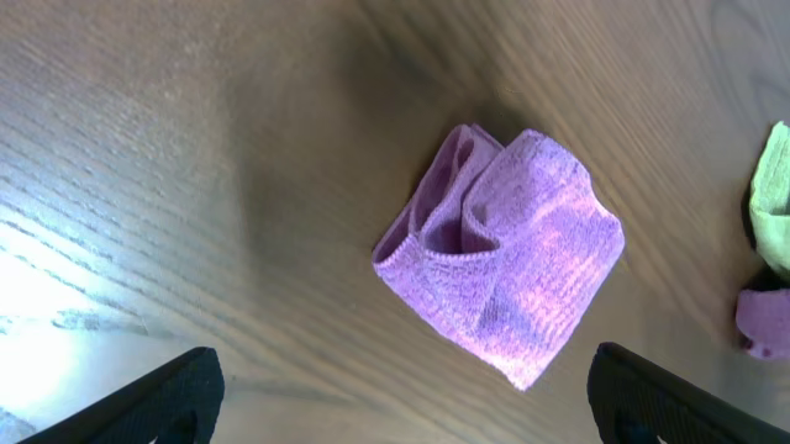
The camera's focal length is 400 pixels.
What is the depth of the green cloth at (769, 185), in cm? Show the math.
Actual size ≈ 13.8 cm
Endpoints: (769, 137), (769, 265)
Size in the image = 265 - 137 = 128 px
Distance from the camera = focal length * actual size / size in the image = 400 * 13.8 / 128 = 43.1 cm
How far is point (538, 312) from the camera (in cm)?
24.5
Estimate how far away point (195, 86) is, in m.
0.184
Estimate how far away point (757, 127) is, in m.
0.411
